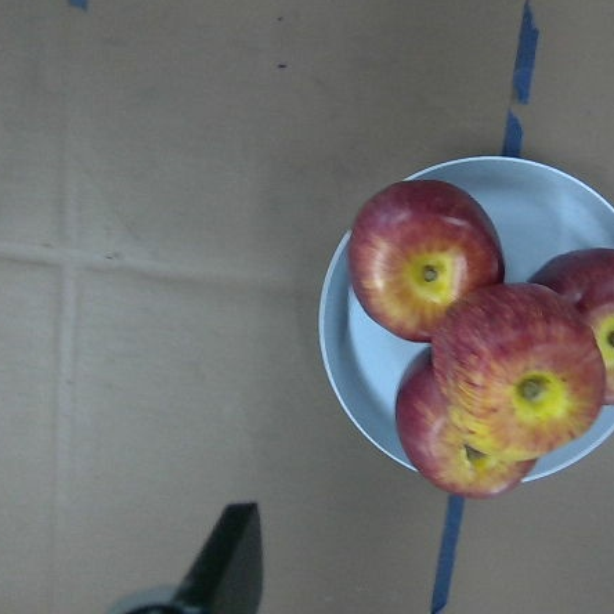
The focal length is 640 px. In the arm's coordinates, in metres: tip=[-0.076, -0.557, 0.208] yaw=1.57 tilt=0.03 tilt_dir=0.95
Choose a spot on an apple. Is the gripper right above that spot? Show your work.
Apple: at (425, 246)
Going straight down, the gripper lands at: (424, 358)
Offset right in the image ≈ 0.000 m
Offset up in the image ≈ 0.059 m
Image right, in the arm's axes = (cos(yaw), sin(yaw)) = (cos(1.57), sin(1.57)) = (0.001, 1.000)
Image up, in the arm's axes = (-sin(yaw), cos(yaw)) = (-1.000, 0.001)
Move = offset right · image right + offset up · image up = 0.000 · (0.001, 1.000) + 0.059 · (-1.000, 0.001) = (-0.059, 0.000) m
Target = tip + move = (-0.076, -0.557) + (-0.059, 0.000) = (-0.135, -0.557) m
Length of the move = √((-0.059)² + 0.000²) = 0.059 m
Lined up (within 0.02 m)? 0.059 ≥ 0.02, so no
